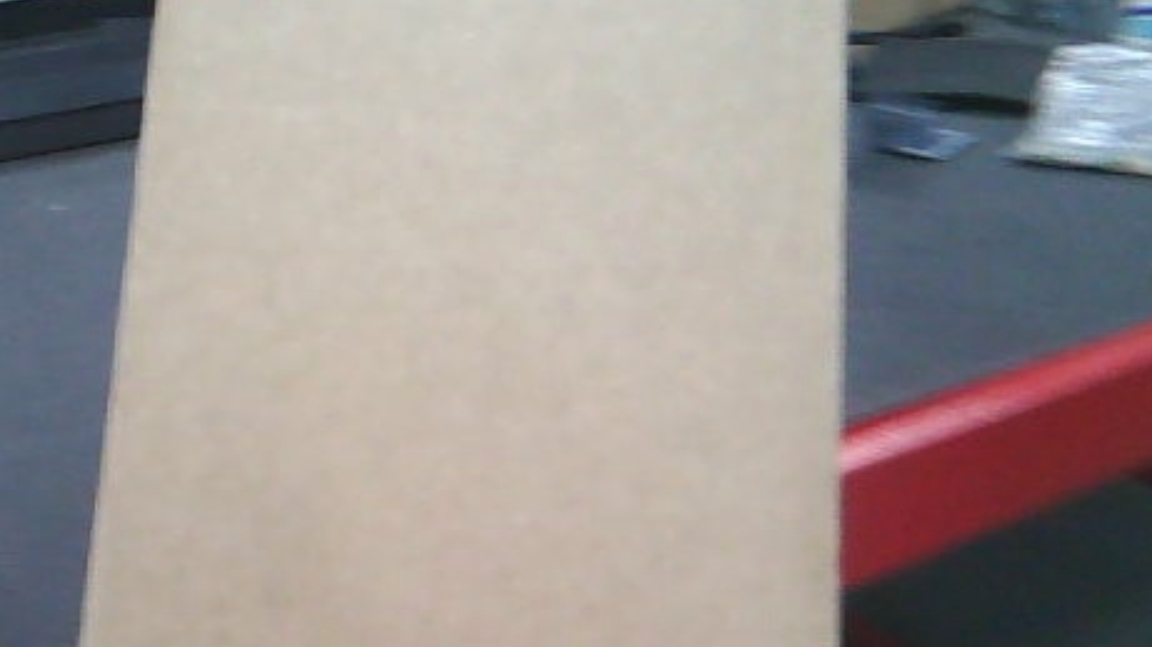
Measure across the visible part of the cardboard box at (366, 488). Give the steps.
Physical size ≈ 4.7 cm
Edges: (102, 486), (839, 493)
Size in the image = √((839 - 102)² + (493 - 486)²) = 737 px
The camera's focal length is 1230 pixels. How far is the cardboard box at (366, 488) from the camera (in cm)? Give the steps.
Depth = focal length · physical size / size in the image = 1230 · 4.7 / 737 = 7.8 cm
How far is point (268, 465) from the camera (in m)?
0.08
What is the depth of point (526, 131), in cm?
8.1
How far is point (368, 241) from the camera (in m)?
0.08
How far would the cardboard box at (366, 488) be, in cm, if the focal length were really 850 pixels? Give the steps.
Depth = focal length · physical size / size in the image = 850 · 4.7 / 737 = 5.4 cm
